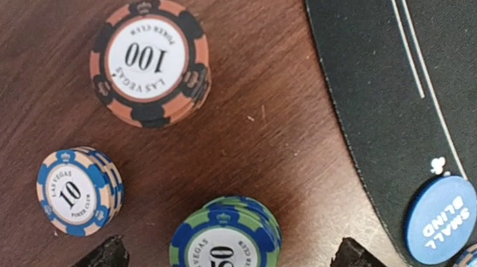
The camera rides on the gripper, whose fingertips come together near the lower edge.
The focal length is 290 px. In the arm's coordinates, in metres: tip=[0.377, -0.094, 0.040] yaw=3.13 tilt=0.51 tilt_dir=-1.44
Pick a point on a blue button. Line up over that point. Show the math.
Blue button: pixel (442, 218)
Where the gripper would land: (230, 255)
Offset right in the image ≈ 0.106 m
Offset up in the image ≈ -0.001 m
Image right, in the arm's axes = (cos(yaw), sin(yaw)) = (cos(3.13), sin(3.13)) = (-1.000, 0.012)
Image up, in the arm's axes = (-sin(yaw), cos(yaw)) = (-0.012, -1.000)
Move = offset right * image right + offset up * image up = 0.106 * (-1.000, 0.012) + (-0.001) * (-0.012, -1.000) = (-0.106, 0.002) m
Goal = tip + move = (0.377, -0.094) + (-0.106, 0.002) = (0.271, -0.092) m
Length of the move = sqrt((-0.106)^2 + 0.002^2) = 0.106 m
Lined up before the move (within 0.02 m)? 0.106 >= 0.02, so no
